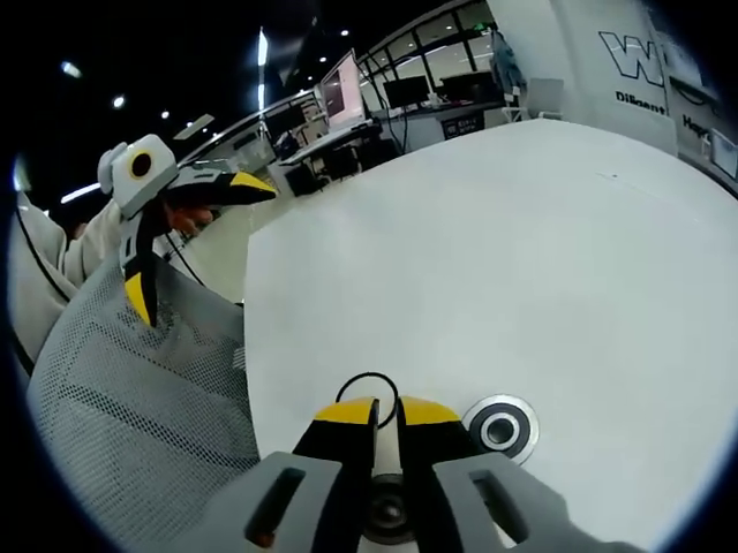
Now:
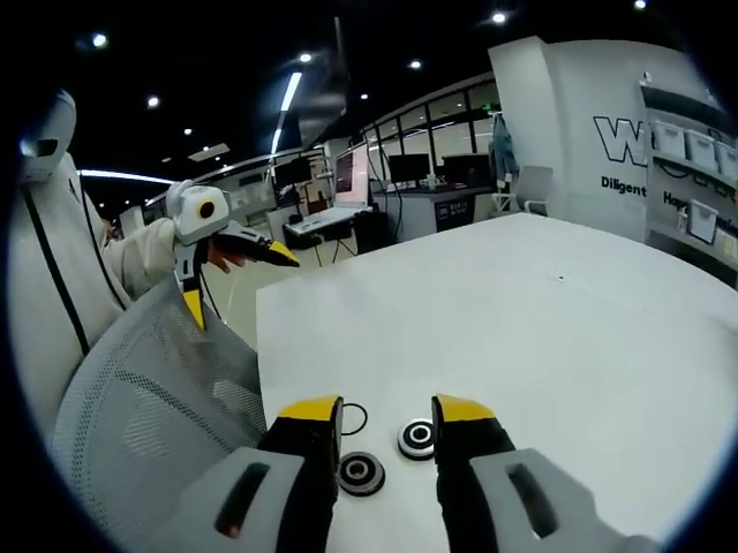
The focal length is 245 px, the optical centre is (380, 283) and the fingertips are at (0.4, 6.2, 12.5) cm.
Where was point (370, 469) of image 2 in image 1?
[403, 513]
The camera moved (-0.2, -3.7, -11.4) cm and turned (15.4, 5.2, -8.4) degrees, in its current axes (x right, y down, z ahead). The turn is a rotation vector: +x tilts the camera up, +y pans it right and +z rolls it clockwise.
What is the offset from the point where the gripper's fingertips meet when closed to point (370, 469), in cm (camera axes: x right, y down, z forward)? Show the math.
Same point in image 1: (403, 513)
Lens distortion: too large to triangulate
Depth ≈ 16.3 cm
Right of the camera ≈ -0.8 cm
Down from the camera ≈ 15.8 cm
Offset = (right, down, depth) - fingertips = (-0.8, 15.8, 16.3) - (0.4, 6.2, 12.5) = (-1.2, 9.6, 3.8) cm
Between the fingers? no
